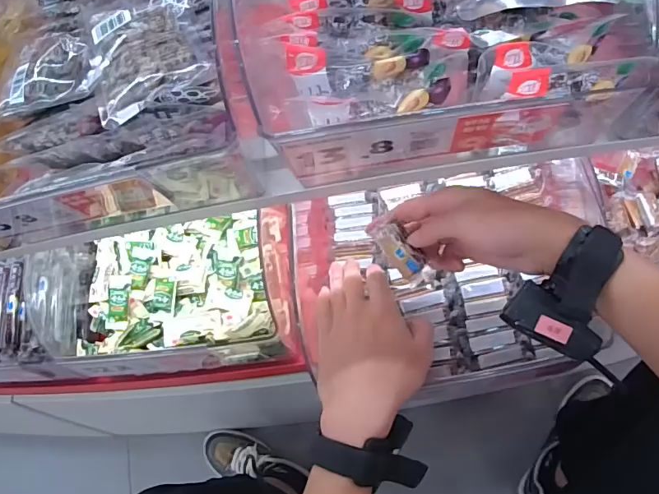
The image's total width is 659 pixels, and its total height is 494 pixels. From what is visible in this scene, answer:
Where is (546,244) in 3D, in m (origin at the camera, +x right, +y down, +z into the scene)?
(0.144, -0.001, 0.314)

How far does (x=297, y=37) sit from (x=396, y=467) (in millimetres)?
293

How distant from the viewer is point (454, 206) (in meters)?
0.34

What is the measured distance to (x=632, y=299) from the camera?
0.28 meters

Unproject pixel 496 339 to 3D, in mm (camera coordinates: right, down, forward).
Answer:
(142, 80, 410)

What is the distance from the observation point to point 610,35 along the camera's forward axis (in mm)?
320

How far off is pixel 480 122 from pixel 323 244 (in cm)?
26.6

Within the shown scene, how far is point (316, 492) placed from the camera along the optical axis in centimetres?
32.2

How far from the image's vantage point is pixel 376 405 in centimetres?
33.5

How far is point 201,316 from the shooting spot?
1.643ft

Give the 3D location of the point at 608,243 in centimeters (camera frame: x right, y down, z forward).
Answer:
(17.8, -0.1, 28.9)

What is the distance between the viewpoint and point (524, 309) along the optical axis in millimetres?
320

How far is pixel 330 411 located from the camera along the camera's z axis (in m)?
0.35

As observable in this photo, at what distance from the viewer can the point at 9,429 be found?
0.98 meters
